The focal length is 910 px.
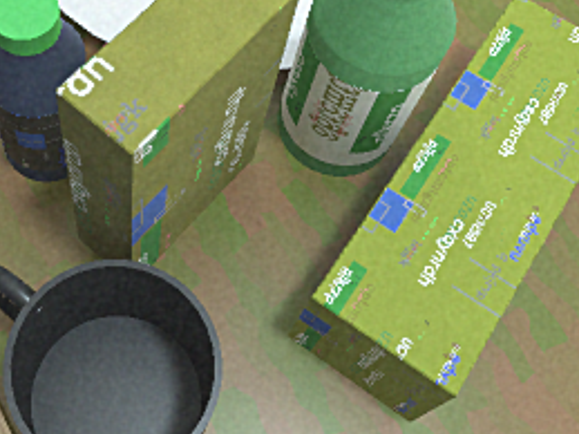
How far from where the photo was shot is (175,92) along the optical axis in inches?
12.91

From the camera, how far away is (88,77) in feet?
1.06

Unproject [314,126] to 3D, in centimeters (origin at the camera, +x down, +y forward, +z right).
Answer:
(-4.6, 46.4, 1.2)

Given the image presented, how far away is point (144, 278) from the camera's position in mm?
391

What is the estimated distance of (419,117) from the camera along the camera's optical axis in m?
0.53

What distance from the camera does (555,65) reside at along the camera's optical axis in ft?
1.53

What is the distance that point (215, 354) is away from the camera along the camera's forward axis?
1.225 ft

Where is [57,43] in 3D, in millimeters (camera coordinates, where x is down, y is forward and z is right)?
(-75, 383, -101)

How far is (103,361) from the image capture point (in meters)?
0.45

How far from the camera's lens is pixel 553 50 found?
18.53 inches

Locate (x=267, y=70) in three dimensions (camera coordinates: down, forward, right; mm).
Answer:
(-64, 395, -10)

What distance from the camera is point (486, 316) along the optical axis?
414mm
